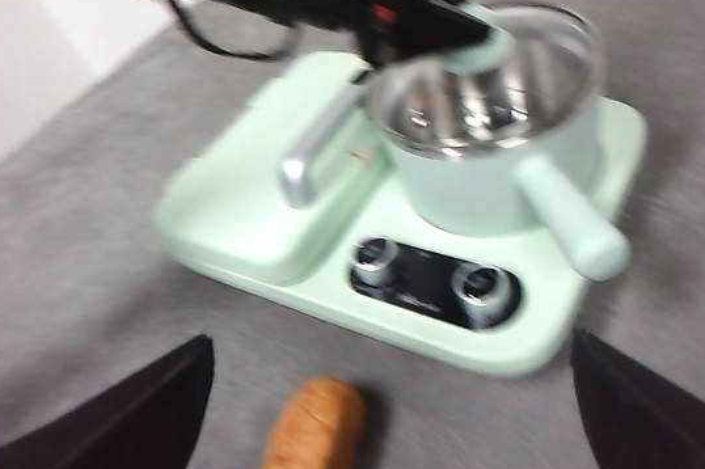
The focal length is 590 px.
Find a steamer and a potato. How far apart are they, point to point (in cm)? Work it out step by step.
Steamer: at (486, 178), depth ≈ 38.0 cm
Potato: at (312, 450), depth ≈ 36.4 cm
Offset across the image ≈ 20.0 cm
Depth offset = 38.0 − 36.4 = 1.6 cm
Distance = √(offset across the image² + depth offset²) = √(20.0² + 1.6²) = 20.1 cm
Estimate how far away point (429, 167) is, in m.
0.391
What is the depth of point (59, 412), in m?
0.503
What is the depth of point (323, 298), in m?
0.434
